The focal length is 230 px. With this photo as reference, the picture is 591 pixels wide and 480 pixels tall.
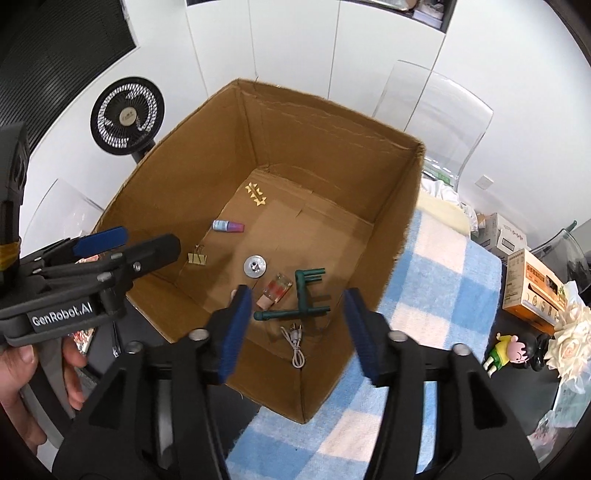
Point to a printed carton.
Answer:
[535, 291]

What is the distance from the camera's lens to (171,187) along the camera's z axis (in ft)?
0.880

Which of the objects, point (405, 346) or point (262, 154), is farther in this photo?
point (262, 154)

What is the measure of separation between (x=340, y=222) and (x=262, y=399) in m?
0.323

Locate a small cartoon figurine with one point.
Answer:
[508,350]

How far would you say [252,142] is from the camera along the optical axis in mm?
386

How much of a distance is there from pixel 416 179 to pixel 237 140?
0.926 feet

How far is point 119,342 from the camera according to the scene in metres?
0.316

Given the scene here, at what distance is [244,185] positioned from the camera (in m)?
0.434

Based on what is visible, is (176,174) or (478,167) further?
(478,167)

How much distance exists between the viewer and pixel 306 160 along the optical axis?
370 mm

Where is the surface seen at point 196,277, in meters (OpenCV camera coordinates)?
(-0.173, 0.077, 0.362)

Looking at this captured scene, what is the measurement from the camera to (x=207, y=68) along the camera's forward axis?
1061mm

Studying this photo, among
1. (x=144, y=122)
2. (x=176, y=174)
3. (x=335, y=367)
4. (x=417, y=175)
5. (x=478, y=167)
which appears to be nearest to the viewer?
(x=335, y=367)

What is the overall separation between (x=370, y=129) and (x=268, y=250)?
0.814 feet

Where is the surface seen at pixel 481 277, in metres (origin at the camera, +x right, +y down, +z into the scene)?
(0.402, 0.095, 0.367)

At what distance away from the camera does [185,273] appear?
365mm

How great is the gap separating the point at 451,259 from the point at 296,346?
1.132 ft

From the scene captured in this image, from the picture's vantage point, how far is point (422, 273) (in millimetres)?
375
